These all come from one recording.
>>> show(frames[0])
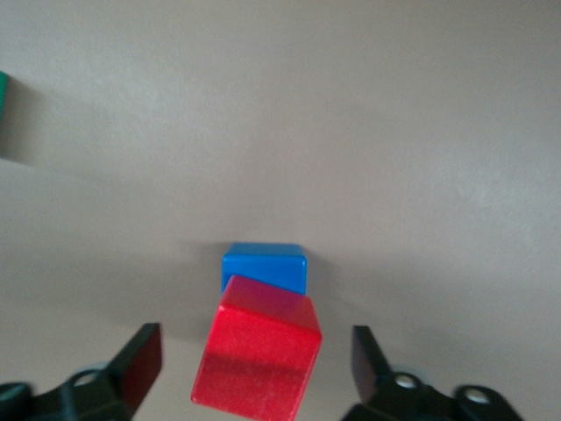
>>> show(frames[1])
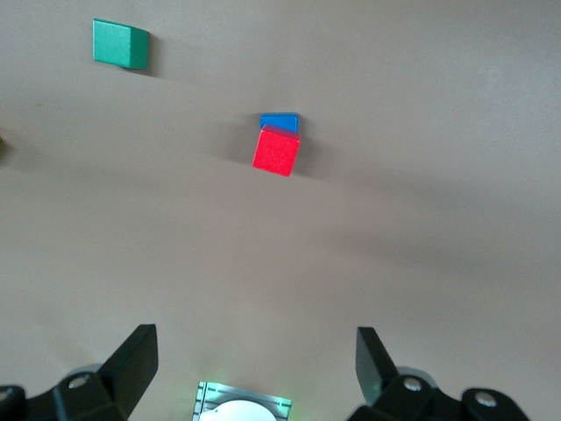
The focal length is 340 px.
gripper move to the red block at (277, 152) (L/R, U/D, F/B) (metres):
right: 0.007; up: 0.103; forward: 0.268
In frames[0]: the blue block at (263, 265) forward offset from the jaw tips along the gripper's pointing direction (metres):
0.038
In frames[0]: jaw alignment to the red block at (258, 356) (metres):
left: 0.000; down: 0.003
